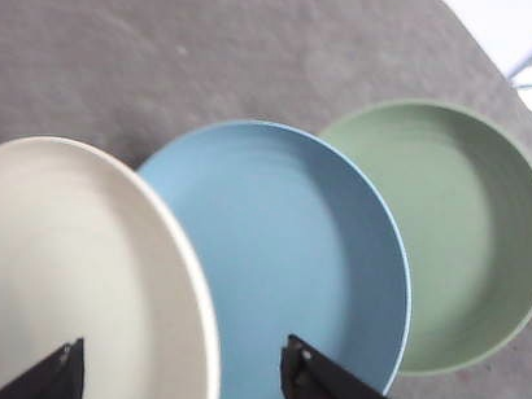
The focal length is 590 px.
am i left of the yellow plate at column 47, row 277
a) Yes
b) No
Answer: b)
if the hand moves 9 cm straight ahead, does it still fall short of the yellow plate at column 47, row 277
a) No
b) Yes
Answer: b)
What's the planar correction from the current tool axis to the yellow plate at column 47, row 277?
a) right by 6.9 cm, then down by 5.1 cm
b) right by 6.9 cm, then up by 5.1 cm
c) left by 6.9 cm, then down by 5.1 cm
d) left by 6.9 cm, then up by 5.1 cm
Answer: c)
